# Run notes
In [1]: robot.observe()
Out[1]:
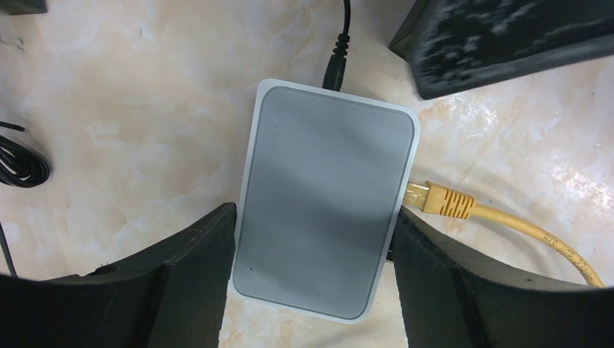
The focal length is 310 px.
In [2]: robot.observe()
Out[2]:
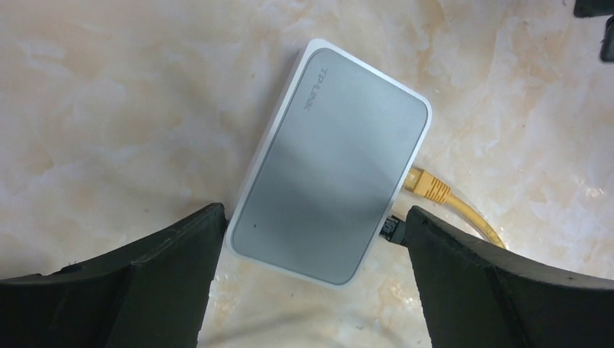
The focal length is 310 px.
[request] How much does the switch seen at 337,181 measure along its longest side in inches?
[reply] 4.0 inches.
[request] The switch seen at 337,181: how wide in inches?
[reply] 2.8 inches.
